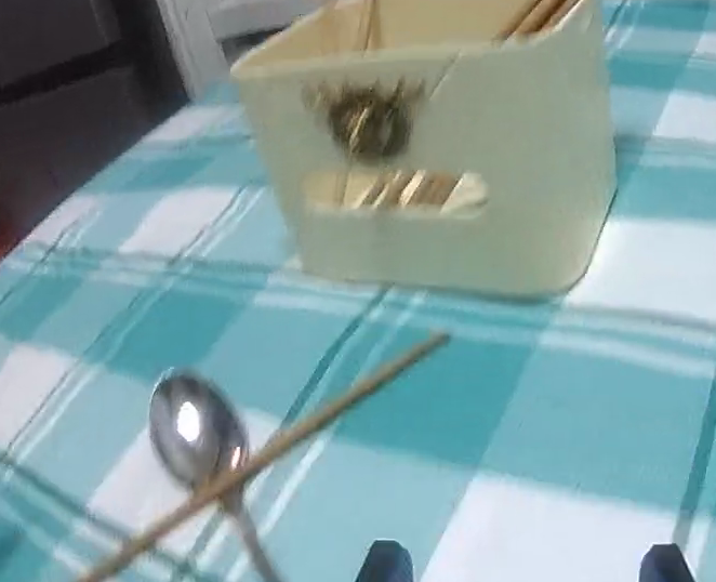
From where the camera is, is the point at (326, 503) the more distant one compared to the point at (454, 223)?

No.

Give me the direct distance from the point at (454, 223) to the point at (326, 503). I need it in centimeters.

13.2 cm.

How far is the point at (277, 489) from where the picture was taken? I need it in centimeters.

25.8 cm.

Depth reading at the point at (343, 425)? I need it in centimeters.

27.5 cm.

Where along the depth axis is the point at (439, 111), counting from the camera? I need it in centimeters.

25.9 cm.

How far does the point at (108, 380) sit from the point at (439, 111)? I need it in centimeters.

23.1 cm.

